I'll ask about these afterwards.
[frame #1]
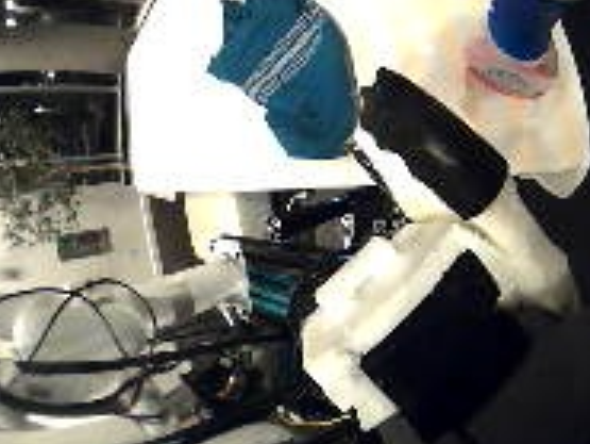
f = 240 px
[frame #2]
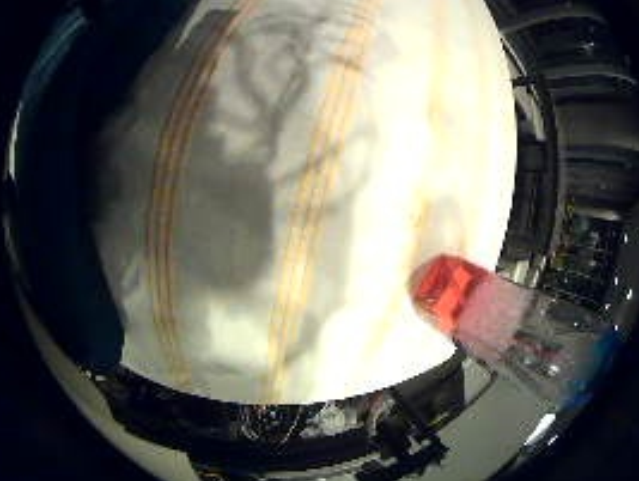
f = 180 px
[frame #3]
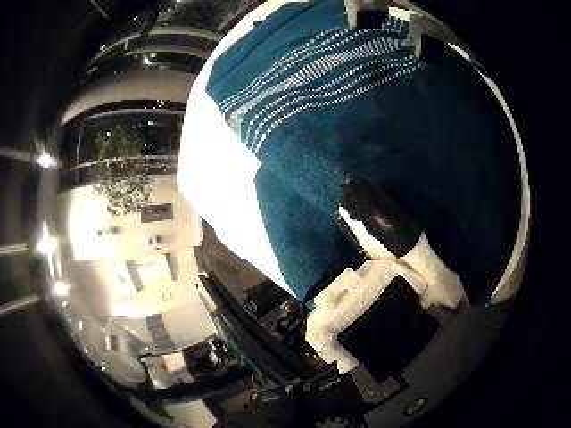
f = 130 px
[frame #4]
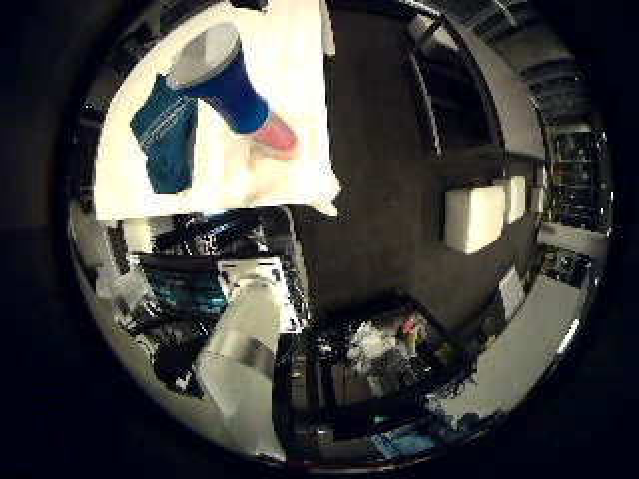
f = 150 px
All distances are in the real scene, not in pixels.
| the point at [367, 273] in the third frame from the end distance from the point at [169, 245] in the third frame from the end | 0.104 m |
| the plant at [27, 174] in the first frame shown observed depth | 1.333 m |
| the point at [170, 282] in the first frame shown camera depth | 0.440 m |
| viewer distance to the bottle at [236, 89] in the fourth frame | 0.085 m |
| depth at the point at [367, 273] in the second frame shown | 0.103 m |
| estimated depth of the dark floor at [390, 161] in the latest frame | 1.018 m |
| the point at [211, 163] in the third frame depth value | 0.301 m |
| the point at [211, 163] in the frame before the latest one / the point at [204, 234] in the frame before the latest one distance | 3.147 m |
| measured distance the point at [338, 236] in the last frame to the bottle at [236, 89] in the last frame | 0.987 m |
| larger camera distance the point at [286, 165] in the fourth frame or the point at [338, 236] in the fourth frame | the point at [338, 236] in the fourth frame |
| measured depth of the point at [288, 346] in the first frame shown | 0.551 m |
